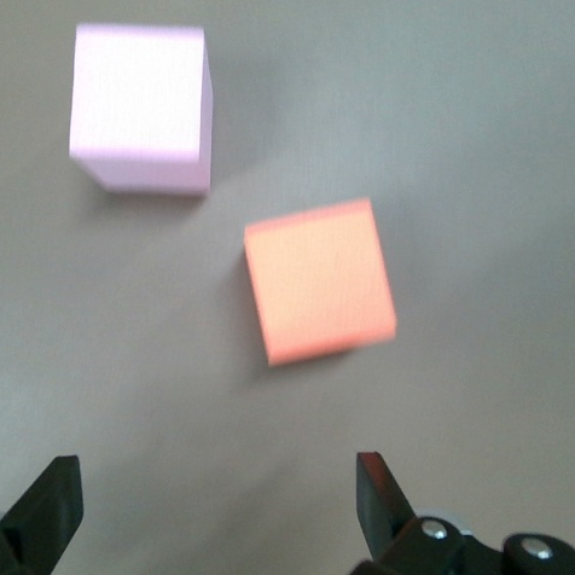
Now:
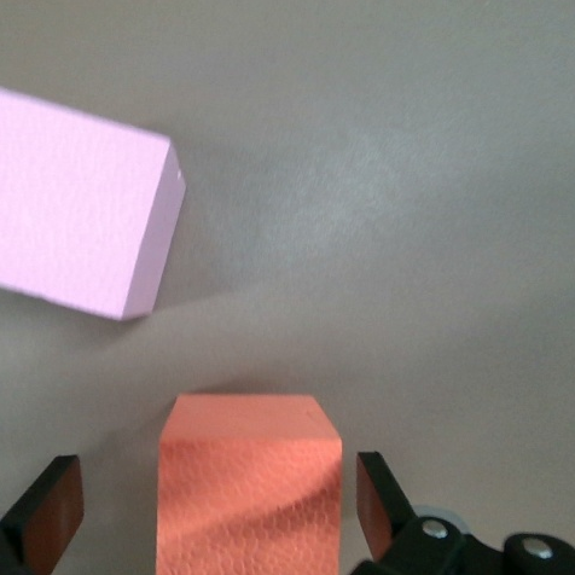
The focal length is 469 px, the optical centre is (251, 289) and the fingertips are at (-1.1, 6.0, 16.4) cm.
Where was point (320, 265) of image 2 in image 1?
[326, 129]
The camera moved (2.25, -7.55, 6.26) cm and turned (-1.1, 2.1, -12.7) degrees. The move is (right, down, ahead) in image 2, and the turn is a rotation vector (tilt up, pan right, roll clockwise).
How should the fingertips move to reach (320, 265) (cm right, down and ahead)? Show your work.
Same point in image 1: (326, 129)
Lens distortion: small
With the camera's turn undone = (326, 129) rotated by (1.1, -2.1, 12.7) degrees = (343, 139)
Disparity in y = 139 - 265 = -126 px
Pixels from centre = 139 - 289 = -150 px
Depth = (focal length · move down - pixels from centre · move ahead) / disparity = (469 · (-7.55) - (-150) · 6.26) / (-126) = (-3540.95 - (-939)) / (-126) = -2601.95 / (-126) = 20.7 cm
Right of the camera = (x - centre x) · depth / focal length = (320 - 251) · 20.7 / 469 = 3.0 cm
Down from the camera = (y - centre y) · depth / focal length = (265 - 289) · 20.7 / 469 = -1.1 cm
From the fingertips = (right, down, depth) - fingertips = (3.0, -1.1, 20.7) - (-1.1, 6.0, 16.4) = (4.1, -7.1, 4.3) cm
Between the fingers? no
